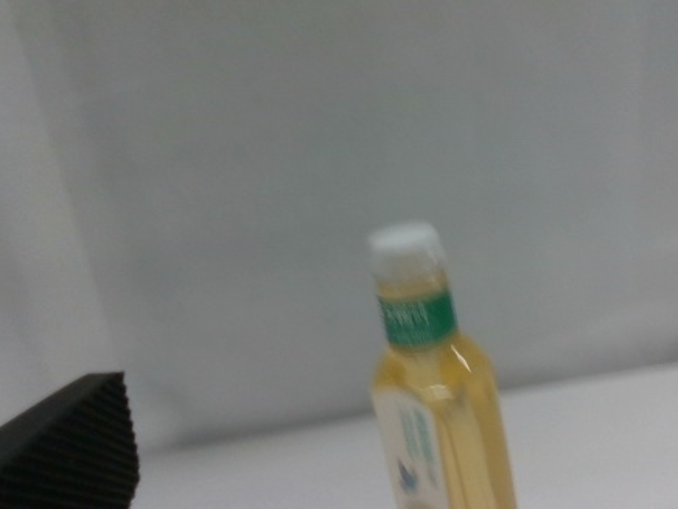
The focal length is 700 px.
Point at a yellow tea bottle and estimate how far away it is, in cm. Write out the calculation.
Location: (431, 385)
Opposite edges: (373, 380), (488, 360)
Size in pixels = sqrt((488 - 373)^2 + (380 - 360)^2) = 117 px
Real size ≈ 6.4 cm
Depth = focal length * real size / size in pixels = 700 * 6.4 / 117 = 38.3 cm
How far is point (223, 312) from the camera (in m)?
0.606
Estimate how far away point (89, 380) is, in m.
0.112
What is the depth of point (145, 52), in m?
0.540
